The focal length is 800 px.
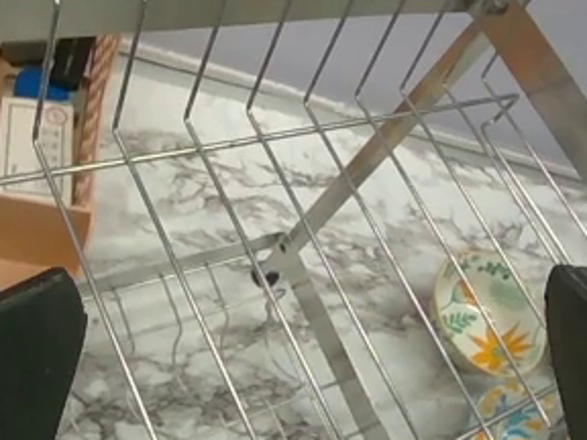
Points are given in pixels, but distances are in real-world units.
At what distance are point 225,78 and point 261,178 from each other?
0.389 ft

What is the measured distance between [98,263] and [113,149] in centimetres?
11.2

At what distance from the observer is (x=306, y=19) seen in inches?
13.98

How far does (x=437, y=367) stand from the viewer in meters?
0.72

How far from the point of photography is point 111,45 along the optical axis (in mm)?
627

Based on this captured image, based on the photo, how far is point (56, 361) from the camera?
5.61 inches

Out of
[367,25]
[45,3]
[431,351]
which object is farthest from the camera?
[367,25]

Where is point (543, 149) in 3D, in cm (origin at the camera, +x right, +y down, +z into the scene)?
(30.2, -8.5, 94.3)

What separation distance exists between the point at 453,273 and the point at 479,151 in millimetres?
219

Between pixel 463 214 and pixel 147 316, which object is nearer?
pixel 147 316

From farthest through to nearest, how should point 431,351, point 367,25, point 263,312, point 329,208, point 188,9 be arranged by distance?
point 367,25, point 431,351, point 263,312, point 329,208, point 188,9

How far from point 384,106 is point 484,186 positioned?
0.468 ft

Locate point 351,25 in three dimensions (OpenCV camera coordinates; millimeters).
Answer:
(58, -193, 784)

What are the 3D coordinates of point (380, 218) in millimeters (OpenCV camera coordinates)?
(86, -2, 790)

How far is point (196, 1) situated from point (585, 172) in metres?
0.21

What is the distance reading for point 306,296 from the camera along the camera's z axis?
634mm

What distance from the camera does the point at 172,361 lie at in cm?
62.4

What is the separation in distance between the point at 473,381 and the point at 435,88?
357 mm

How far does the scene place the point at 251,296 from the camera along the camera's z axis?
68.1 cm

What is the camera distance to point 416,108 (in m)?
0.49

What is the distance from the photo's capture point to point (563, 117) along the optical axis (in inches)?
15.50

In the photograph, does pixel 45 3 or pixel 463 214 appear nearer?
pixel 45 3
